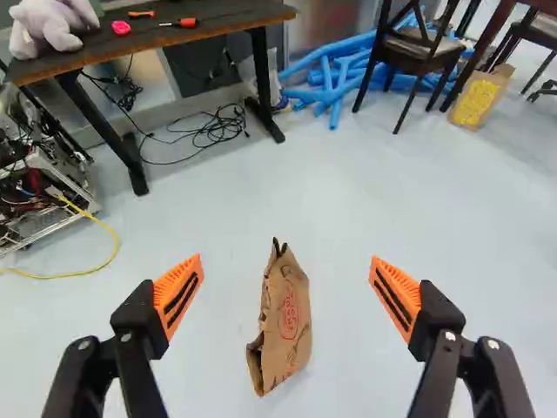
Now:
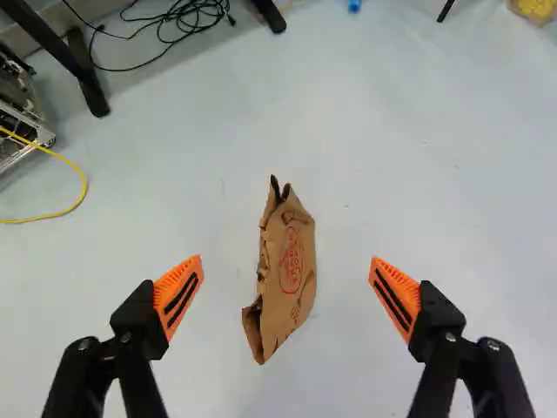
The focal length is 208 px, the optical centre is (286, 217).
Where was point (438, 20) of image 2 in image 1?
[393, 132]
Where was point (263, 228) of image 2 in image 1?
[266, 276]
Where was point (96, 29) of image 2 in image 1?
[146, 135]
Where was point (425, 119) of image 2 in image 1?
[392, 200]
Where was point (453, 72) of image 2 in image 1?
[410, 166]
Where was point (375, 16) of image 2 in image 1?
[348, 131]
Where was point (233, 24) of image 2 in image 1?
[248, 137]
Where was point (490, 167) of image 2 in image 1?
[451, 235]
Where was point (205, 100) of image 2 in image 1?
[224, 186]
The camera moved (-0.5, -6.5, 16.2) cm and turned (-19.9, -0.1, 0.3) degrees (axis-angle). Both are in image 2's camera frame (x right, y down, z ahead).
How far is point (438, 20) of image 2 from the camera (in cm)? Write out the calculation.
In image 1: (393, 132)
Lens distortion: too large to triangulate
Estimated depth ~ 98.8 cm
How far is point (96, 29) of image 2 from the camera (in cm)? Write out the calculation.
In image 1: (146, 135)
Lens distortion: too large to triangulate
Estimated depth ~ 100.0 cm
